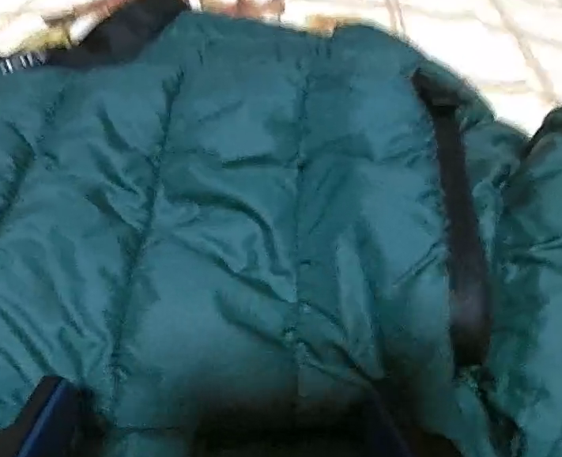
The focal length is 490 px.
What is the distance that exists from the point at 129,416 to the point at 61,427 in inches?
1.22

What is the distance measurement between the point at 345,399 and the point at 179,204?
0.254 ft

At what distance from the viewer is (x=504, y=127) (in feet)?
0.664

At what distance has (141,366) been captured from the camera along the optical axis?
4.85 inches

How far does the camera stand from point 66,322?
0.122 meters

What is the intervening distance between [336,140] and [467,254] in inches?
2.15

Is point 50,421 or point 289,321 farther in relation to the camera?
point 289,321

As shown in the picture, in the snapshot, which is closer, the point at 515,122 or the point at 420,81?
the point at 420,81

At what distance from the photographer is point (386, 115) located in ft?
0.487

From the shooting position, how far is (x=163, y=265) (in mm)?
136

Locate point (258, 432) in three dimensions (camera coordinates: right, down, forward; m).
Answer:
(-0.005, 0.054, 0.121)

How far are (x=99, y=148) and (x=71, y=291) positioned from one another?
0.183ft

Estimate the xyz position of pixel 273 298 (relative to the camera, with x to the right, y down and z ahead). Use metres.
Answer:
(-0.002, 0.020, 0.135)

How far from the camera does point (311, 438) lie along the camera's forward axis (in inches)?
4.75

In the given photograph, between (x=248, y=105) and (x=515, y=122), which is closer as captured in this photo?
(x=248, y=105)

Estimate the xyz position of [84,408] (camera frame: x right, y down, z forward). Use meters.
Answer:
(-0.053, 0.050, 0.119)

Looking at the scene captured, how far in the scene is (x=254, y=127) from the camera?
16.0cm

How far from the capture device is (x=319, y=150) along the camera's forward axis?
15.1 centimetres

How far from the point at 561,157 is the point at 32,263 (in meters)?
0.177

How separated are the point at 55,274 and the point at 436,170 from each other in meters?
0.114

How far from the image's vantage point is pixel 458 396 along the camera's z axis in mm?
126

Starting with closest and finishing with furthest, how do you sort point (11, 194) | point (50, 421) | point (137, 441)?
point (50, 421), point (137, 441), point (11, 194)

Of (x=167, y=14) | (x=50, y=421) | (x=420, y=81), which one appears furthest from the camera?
(x=167, y=14)
